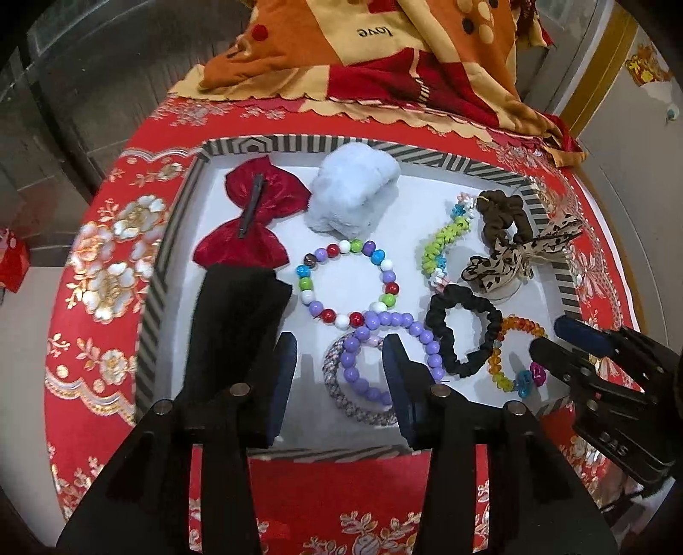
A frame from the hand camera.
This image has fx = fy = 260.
What's the camera depth reading for the striped tray near (154, 299)?
A) 9.3 centimetres
B) 19.5 centimetres
C) 6.5 centimetres
D) 13.5 centimetres
D
delta depth the red bow clip near (256, 222) vs the spot at (310, 405)?
A) 3.3 centimetres
B) 5.7 centimetres
A
I need to know: is the spot at (464, 298) nearer the camera than the spot at (286, 108) is?
A) Yes
B) No
A
The pale blue fluffy scrunchie near (352, 197) — depth?
A) 34.9 centimetres
B) 16.6 centimetres
B
Camera-to-black scrunchie near (465, 335) range?
A) 17.6 centimetres
B) 33.7 centimetres
A
Depth estimate for the spot at (266, 169), please.
A) 42.4 centimetres
B) 19.6 centimetres
C) 4.2 centimetres
D) 9.1 centimetres
B
So how far away from us is the spot at (320, 192) in this picture?
A) 10.9 centimetres
B) 17.5 centimetres
C) 28.2 centimetres
B
The spot at (179, 354) is how far from the camera?
A) 9.3 centimetres
B) 24.0 centimetres
C) 15.0 centimetres
C
